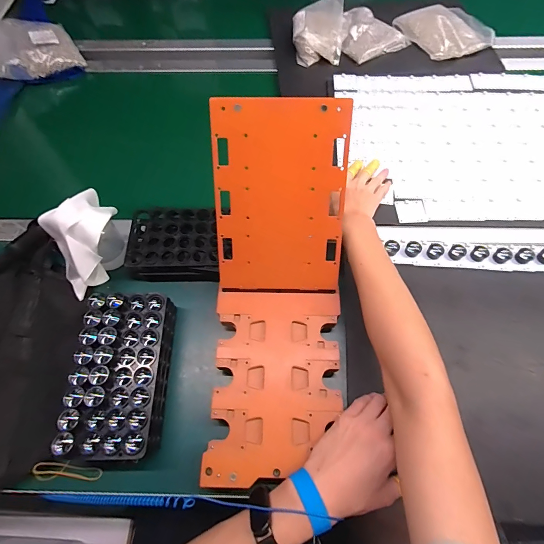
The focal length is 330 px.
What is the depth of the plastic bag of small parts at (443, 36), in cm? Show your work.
Edges: (392, 22), (495, 37)
True size ≈ 23.1 cm
Size in pixels = √((495 - 392)² + (37 - 22)²) = 104 px
Depth = focal length · true size / size in pixels = 330 · 23.1 / 104 = 73.3 cm
